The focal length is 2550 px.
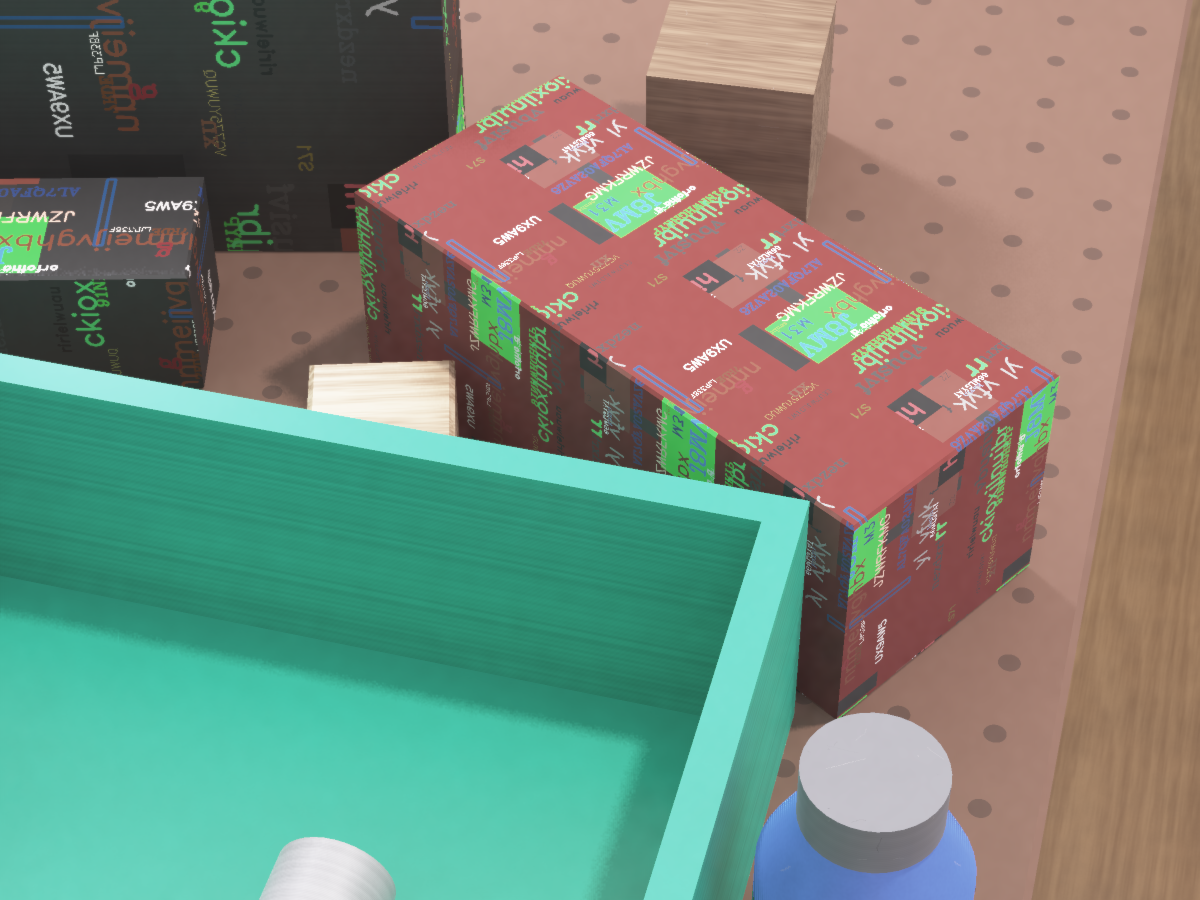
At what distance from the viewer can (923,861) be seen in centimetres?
50.1

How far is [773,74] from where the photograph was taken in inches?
29.50

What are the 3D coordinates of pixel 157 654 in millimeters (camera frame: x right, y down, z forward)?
(-113, 52, 649)

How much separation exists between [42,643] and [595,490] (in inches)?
6.31

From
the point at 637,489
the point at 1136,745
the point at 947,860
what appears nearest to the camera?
the point at 947,860

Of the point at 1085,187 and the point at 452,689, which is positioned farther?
the point at 1085,187

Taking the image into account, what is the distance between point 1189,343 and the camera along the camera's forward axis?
64.93 inches

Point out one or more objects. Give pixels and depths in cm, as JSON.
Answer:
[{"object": "block", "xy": [747, 91], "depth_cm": 74.6}]

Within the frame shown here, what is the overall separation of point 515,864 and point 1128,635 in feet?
3.034

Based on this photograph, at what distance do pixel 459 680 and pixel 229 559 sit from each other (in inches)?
2.57

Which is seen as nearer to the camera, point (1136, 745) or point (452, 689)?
point (452, 689)

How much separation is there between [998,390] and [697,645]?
0.316ft

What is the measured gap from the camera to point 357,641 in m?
0.648

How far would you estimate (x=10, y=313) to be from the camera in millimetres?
705

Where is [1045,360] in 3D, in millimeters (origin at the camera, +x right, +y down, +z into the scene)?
(128, -26, 732)

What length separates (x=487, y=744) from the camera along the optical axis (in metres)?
0.627

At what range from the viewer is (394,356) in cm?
71.0

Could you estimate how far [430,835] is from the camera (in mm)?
607
